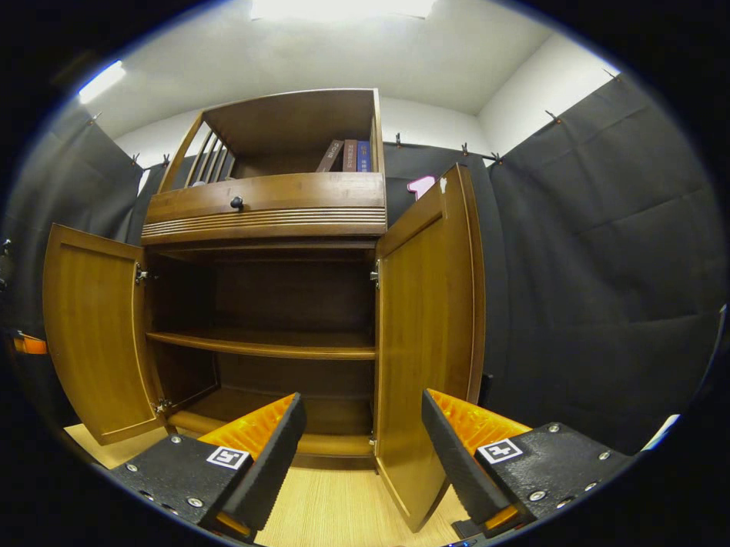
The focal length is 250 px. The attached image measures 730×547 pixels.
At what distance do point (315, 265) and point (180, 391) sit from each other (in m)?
0.635

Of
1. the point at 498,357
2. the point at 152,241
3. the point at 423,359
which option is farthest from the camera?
the point at 498,357

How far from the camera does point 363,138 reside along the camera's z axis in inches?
31.88

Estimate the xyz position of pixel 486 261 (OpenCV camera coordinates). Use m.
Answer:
(0.557, -0.067, 1.033)

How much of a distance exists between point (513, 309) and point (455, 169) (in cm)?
107.8

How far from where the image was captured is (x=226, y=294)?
76.1cm

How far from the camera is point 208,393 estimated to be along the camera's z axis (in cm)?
60.4

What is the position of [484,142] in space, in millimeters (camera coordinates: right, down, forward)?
(1187, -1471, 1900)

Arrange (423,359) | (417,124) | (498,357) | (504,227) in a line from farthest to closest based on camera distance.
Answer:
(417,124) > (504,227) > (498,357) > (423,359)

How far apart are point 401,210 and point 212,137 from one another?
2.917ft

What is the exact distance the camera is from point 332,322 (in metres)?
0.773

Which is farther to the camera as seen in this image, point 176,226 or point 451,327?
point 176,226

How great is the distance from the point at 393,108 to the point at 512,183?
163.7cm

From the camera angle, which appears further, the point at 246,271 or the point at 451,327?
the point at 246,271

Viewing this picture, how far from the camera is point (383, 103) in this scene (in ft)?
6.312

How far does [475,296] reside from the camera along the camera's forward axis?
15.1cm

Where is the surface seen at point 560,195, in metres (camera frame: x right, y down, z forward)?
(0.814, -0.373, 0.735)

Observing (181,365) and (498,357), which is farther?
(498,357)

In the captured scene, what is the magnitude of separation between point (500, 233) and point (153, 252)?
1.341 meters

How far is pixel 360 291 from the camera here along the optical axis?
0.795 metres

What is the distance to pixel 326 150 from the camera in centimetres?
88.6

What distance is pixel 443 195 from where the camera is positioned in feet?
0.630

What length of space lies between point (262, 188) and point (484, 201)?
1063 millimetres
